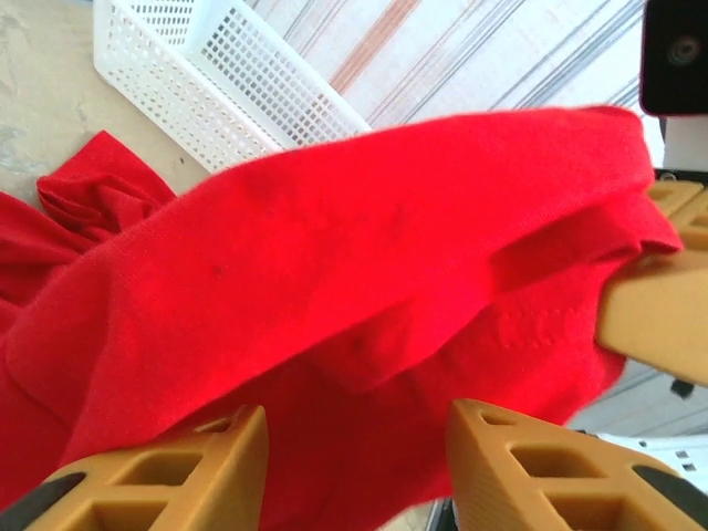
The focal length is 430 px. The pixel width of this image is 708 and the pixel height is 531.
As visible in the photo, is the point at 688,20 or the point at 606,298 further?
the point at 688,20

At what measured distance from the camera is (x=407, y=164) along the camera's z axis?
3.35 inches

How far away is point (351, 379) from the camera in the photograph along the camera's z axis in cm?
9.6

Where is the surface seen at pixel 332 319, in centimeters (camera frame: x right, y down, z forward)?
(-0.3, 1.0, 7.9)

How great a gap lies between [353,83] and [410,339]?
0.65 metres

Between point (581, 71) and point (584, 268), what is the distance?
1.878 feet

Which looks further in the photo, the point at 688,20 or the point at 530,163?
the point at 688,20

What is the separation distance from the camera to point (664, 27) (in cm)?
14.1

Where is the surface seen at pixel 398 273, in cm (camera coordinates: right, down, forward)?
(0.9, 0.2, 8.0)

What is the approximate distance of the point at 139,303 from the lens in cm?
7.8

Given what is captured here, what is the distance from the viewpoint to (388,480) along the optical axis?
0.345ft

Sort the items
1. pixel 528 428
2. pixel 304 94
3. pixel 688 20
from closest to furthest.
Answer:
pixel 528 428, pixel 688 20, pixel 304 94

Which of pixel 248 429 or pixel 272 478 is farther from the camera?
pixel 272 478

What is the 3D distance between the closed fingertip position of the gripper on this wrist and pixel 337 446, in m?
0.02

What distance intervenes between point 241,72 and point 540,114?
0.63m

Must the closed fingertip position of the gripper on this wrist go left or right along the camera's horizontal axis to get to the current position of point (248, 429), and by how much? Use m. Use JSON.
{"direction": "left", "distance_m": 0.020}

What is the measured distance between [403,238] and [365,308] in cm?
1.5

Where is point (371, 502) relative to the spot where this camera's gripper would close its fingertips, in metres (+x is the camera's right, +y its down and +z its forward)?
(0.005, 0.025, 0.013)

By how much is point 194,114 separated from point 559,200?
434mm

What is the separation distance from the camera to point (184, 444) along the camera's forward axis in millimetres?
73

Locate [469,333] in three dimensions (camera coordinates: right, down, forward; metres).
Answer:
(0.028, 0.016, 0.100)

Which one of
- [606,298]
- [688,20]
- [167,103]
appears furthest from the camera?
[167,103]

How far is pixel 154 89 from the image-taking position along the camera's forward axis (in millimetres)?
444

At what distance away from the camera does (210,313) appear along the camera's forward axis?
78 mm

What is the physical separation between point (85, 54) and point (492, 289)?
561 mm

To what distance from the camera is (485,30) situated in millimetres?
578

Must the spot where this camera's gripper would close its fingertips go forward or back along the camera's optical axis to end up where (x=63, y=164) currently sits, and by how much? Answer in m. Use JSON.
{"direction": "forward", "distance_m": 0.264}
